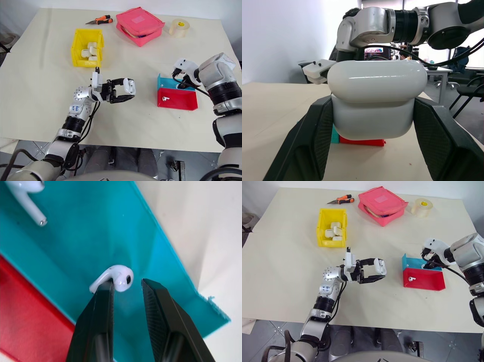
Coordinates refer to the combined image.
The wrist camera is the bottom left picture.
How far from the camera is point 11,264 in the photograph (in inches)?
2.84

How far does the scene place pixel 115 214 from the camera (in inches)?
3.92

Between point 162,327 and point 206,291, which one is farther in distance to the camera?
point 206,291

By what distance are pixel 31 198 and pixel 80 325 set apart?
76 millimetres

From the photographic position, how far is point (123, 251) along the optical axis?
0.11m

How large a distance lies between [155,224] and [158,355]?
0.273 ft

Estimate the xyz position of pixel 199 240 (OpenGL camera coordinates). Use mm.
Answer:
(65, 25, -119)

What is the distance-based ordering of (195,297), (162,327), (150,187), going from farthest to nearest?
(195,297)
(150,187)
(162,327)

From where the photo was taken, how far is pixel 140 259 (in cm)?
11.4

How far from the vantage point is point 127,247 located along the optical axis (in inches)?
4.29

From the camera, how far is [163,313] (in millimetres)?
63

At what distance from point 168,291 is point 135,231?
52 mm

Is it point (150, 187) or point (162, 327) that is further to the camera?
point (150, 187)

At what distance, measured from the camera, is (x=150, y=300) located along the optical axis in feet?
0.26

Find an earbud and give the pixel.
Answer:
(113, 279)

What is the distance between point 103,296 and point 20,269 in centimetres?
4.1

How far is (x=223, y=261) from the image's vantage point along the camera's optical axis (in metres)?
0.13

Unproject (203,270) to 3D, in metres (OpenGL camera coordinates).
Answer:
(0.073, 0.001, -0.127)
